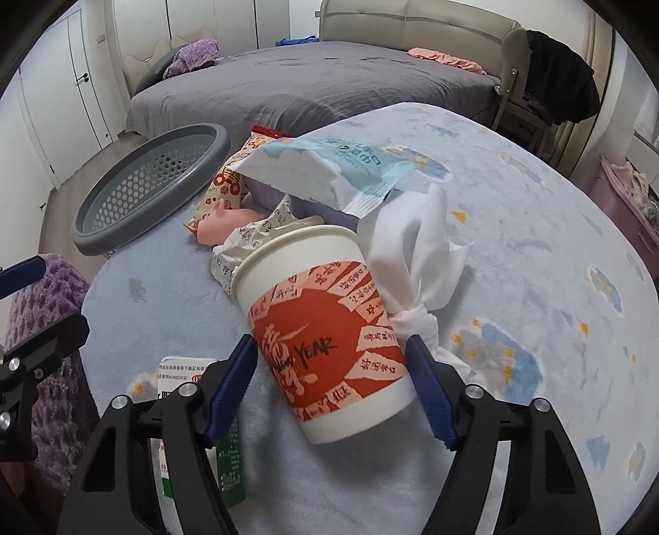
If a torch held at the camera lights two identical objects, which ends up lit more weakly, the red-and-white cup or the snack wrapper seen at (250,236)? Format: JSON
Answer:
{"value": "the snack wrapper"}
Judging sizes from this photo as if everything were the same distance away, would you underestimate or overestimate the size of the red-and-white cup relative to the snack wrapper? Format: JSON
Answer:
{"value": "overestimate"}
